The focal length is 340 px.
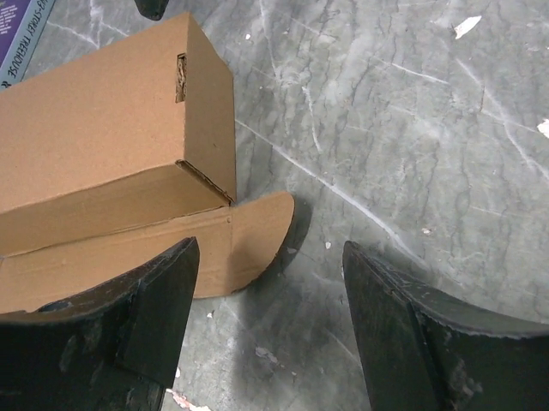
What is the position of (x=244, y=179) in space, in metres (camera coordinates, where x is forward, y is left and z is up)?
(0.187, 0.016, 0.016)

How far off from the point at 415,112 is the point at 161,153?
0.123m

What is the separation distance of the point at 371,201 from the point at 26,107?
0.202 m

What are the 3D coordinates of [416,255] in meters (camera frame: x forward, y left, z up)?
(0.144, -0.061, -0.021)

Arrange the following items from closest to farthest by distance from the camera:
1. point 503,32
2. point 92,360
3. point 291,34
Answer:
point 92,360, point 503,32, point 291,34

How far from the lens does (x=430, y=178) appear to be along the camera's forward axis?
0.153 meters

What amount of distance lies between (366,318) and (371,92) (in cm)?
11.9

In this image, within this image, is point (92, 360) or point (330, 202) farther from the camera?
point (330, 202)

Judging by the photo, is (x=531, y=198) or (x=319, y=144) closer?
(x=531, y=198)

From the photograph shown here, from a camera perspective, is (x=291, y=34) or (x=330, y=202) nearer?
(x=330, y=202)

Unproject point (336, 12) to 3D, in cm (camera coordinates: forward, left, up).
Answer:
(20.8, -3.9, 12.2)

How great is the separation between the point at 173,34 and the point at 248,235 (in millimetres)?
109

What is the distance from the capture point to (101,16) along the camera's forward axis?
0.992ft

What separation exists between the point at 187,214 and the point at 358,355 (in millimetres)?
111

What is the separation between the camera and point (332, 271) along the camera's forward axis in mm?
153

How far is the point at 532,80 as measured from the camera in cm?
15.3

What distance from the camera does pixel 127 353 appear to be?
0.081 meters

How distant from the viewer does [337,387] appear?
13.7cm

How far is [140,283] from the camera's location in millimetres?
93

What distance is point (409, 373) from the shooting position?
0.088 metres

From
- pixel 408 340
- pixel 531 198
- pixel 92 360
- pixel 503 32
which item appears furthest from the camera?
pixel 503 32

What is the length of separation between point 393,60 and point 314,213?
0.096 metres

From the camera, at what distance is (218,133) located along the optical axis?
6.95 inches
